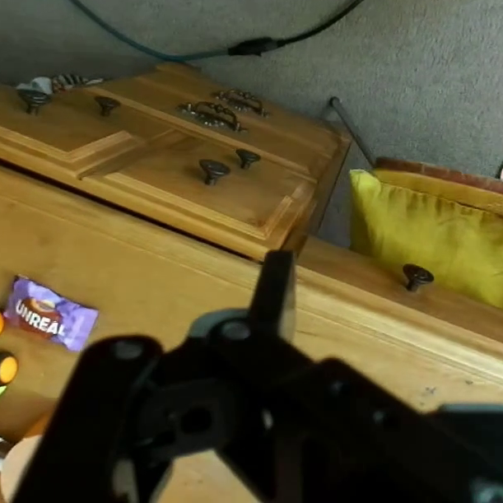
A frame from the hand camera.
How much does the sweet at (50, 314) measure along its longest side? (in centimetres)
7.2 centimeters
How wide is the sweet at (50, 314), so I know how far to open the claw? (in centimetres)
3.5 centimeters
